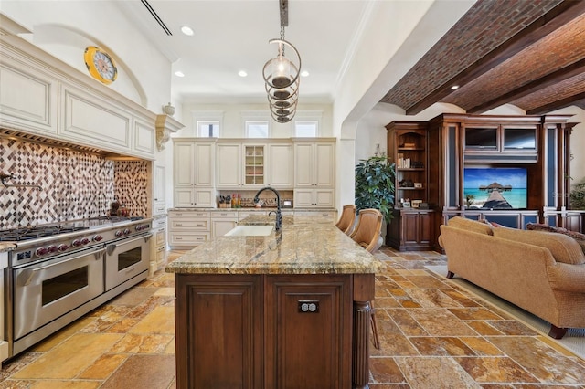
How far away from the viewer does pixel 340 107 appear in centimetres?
493

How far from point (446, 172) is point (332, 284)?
498 centimetres

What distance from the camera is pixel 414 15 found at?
194 centimetres

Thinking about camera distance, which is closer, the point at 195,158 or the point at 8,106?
the point at 8,106

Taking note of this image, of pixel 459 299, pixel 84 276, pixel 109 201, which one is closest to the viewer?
pixel 84 276

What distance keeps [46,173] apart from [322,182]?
4.50 meters

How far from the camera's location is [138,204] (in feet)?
12.2

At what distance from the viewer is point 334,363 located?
1.29 metres

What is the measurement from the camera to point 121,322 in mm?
2438

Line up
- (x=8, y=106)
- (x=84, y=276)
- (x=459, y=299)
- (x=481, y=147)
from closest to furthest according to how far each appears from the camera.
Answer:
1. (x=8, y=106)
2. (x=84, y=276)
3. (x=459, y=299)
4. (x=481, y=147)

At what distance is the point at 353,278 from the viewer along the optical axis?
4.26 ft

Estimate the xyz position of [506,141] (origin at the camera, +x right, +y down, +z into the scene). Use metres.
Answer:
(4.72, -1.18, 5.38)

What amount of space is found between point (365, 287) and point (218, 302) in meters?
0.77

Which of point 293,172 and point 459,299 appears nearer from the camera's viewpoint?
point 459,299

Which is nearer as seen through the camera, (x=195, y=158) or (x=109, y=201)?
(x=109, y=201)

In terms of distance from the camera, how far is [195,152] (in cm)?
564

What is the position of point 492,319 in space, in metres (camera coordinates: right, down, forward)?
(2.07, 1.29, 2.53)

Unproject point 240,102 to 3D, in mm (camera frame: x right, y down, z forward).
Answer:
(-1281, -2278, 6062)

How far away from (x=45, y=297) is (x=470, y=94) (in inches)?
287

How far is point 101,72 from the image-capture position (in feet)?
9.60

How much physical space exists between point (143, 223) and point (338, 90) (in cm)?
433

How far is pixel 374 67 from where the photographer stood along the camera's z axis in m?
2.91

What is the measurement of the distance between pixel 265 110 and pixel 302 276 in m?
5.48
